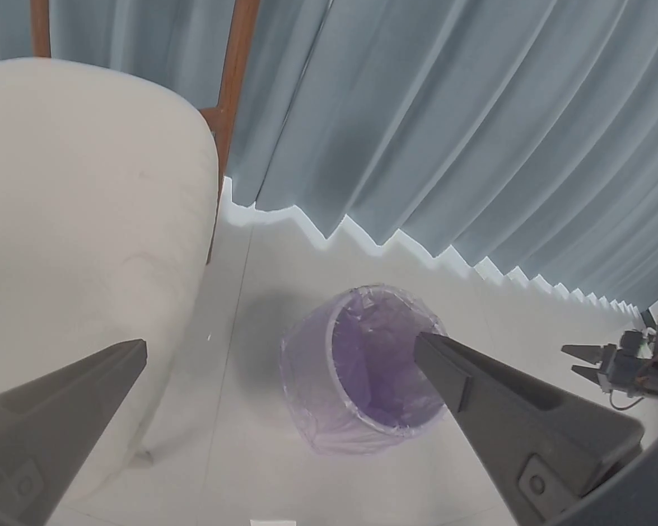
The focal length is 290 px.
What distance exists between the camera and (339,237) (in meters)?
0.878

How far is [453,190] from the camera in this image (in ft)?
2.671

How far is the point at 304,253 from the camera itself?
2.587 feet

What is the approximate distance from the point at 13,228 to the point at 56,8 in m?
0.618

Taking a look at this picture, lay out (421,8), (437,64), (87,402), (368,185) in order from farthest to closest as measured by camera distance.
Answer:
(368,185) → (437,64) → (421,8) → (87,402)

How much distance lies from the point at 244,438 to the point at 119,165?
507 mm

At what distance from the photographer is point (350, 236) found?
0.904 m

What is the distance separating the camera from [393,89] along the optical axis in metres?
0.509

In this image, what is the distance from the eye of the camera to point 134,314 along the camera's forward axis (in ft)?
0.413

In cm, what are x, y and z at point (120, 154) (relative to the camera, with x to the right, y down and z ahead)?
(-15.3, -7.5, 16.7)

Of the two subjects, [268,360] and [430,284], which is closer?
[268,360]

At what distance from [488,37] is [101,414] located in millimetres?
755

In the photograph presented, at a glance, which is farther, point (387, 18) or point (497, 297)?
point (497, 297)

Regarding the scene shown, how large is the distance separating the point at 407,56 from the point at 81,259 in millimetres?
594

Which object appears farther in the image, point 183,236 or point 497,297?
point 497,297

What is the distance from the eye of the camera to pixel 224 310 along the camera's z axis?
0.599m

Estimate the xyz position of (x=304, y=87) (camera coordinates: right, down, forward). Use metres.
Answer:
(-0.038, -0.335, 0.489)

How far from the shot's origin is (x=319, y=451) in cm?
41.9

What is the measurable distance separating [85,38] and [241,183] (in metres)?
0.513

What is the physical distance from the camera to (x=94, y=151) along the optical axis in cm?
15.7

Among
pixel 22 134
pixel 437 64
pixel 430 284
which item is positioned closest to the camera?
pixel 22 134

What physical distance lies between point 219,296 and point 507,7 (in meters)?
0.869

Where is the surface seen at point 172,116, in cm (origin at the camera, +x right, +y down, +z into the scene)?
(-14.3, -13.2, 21.8)
